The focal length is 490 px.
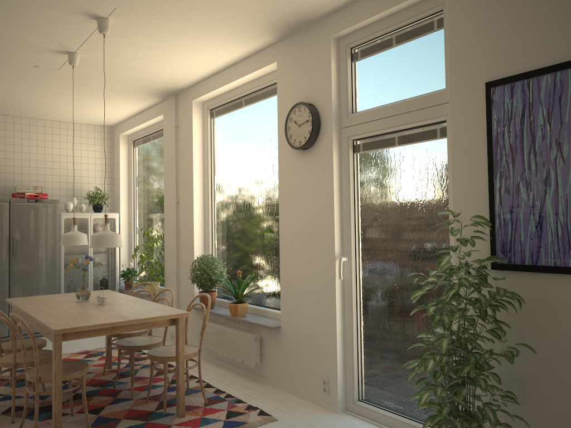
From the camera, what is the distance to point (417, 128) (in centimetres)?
316

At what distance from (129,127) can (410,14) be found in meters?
4.83

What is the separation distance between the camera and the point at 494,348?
2613 mm

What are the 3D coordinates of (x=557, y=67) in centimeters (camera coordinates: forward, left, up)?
(235, -129, 68)

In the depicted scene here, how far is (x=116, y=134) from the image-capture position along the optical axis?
7356 mm

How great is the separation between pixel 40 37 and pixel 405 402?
3874mm

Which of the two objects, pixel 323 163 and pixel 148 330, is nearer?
pixel 323 163

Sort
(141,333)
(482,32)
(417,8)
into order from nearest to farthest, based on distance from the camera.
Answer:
(482,32) → (417,8) → (141,333)

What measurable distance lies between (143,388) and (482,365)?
2.93 metres

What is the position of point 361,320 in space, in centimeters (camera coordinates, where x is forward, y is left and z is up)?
(354, -54, -79)

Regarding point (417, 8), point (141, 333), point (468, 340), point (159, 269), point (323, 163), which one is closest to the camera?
point (468, 340)

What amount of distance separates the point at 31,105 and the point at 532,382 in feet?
19.8

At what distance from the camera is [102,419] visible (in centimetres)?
350

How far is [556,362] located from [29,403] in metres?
3.68

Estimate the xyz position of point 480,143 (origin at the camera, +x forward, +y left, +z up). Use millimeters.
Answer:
(2688, -1059, 364)

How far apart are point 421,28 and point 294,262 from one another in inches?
76.7

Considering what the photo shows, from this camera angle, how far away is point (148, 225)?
681cm

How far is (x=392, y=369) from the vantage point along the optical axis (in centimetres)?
331

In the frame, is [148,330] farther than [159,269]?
No

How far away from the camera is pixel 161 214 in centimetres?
646

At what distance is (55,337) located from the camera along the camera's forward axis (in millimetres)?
3016

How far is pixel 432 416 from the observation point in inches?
91.1

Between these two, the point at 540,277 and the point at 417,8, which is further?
the point at 417,8
